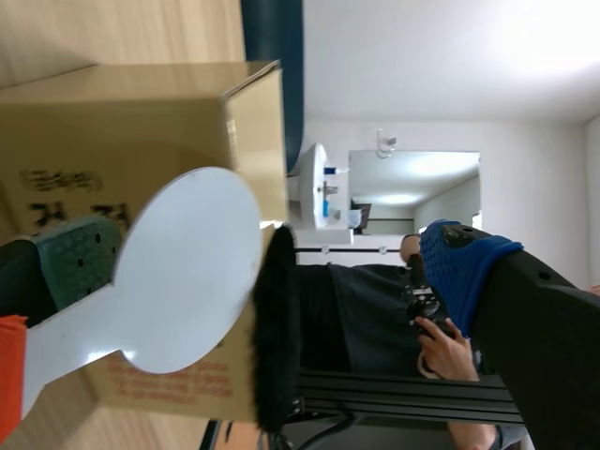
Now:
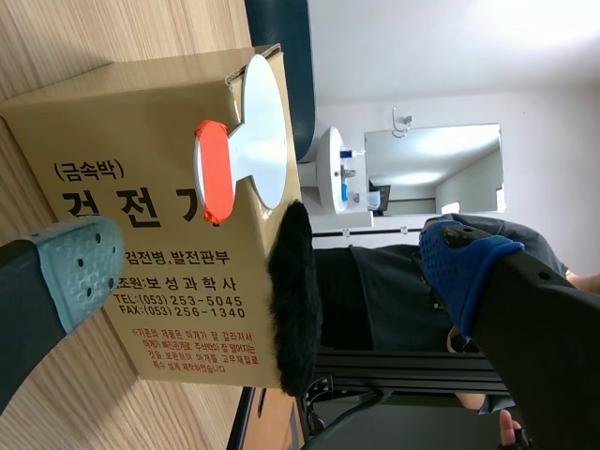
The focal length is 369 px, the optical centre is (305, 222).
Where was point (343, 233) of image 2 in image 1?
[322, 250]
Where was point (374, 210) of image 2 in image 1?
[354, 228]
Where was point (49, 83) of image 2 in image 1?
[24, 81]
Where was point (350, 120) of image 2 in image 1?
[335, 137]
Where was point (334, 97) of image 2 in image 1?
[321, 113]
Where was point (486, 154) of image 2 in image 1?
[464, 180]
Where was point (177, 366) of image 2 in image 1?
[143, 394]
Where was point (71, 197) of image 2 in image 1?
[40, 207]
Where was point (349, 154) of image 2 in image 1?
[332, 171]
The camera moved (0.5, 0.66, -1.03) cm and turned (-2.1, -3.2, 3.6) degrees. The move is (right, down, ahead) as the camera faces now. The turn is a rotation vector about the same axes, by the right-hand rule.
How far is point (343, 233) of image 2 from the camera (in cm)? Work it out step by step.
Same point in image 1: (322, 250)
Lens distortion: small
With the camera's turn undone = (322, 250) rotated by (2.1, 3.2, -3.6) degrees = (344, 235)
Shift in y = 235 - 233 = 2 px, too small to triangulate
Depth ≈ 203.2 cm
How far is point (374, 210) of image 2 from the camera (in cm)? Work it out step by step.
Same point in image 1: (354, 228)
Lens distortion: small
With the camera's turn undone = (354, 228) rotated by (2.1, 3.2, -3.6) degrees = (375, 211)
Shift in x = 375 - 374 = 1 px, too small to triangulate
Depth ≈ 277.0 cm
